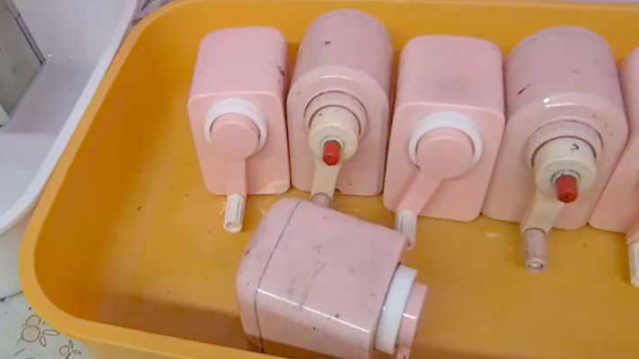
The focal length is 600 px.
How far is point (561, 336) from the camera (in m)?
0.304
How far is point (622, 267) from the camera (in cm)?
32.3
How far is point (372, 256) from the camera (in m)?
0.247
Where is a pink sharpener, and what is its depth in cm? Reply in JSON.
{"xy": [326, 288], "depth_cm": 24.2}
